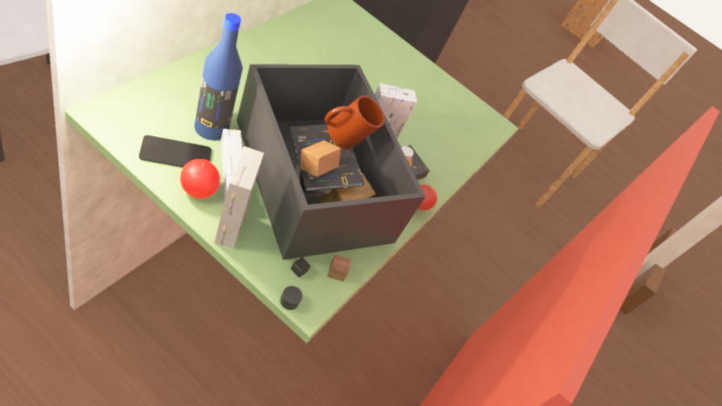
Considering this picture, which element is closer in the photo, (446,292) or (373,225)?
(373,225)

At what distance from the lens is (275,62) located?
1.561 meters

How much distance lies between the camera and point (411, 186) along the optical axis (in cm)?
122.4

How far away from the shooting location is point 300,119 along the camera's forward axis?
1.455 metres

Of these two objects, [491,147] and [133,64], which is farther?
[491,147]

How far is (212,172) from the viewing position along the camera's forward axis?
1196 millimetres

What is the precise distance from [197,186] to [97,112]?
303 millimetres

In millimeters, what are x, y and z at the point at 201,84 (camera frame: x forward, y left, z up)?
(1241, 325, 241)

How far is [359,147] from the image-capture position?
4.609ft

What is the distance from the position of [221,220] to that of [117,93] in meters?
0.440

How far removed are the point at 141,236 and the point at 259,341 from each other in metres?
0.518

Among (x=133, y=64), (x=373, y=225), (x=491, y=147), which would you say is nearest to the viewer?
(x=373, y=225)

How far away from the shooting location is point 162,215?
1.948 meters

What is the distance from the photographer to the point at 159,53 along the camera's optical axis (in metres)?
1.380

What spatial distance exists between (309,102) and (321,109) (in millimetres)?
48

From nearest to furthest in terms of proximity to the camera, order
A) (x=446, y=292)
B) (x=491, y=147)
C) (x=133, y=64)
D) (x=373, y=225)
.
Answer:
1. (x=373, y=225)
2. (x=133, y=64)
3. (x=491, y=147)
4. (x=446, y=292)

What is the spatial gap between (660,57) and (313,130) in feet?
6.429

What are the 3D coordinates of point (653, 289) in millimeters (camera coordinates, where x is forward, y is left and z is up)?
(2518, -1212, -359)

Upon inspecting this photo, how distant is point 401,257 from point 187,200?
1.355m

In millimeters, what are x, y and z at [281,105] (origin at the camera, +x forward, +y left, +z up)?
(1392, 182, 223)

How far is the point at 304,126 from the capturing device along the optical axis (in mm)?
1320

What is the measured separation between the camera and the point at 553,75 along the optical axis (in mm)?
2785

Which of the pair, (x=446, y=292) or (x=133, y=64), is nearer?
(x=133, y=64)
